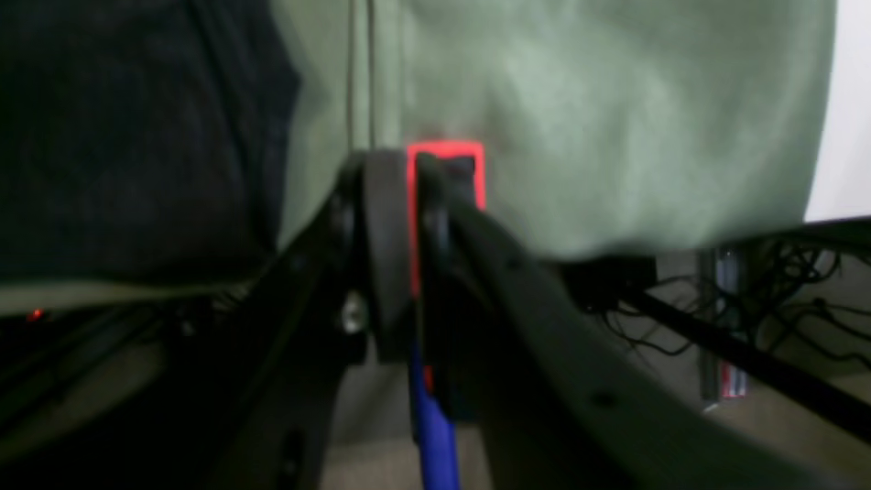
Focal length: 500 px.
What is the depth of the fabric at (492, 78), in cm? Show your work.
Actual span ≈ 20.1 cm
Opposite edges: (306, 78), (828, 78)
Span in the image = 828 − 306 = 522 px
Depth = focal length × actual span / span in the image = 500 × 20.1 / 522 = 19.3 cm
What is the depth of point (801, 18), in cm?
19.1
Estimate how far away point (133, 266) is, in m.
0.172
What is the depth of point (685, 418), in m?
0.055
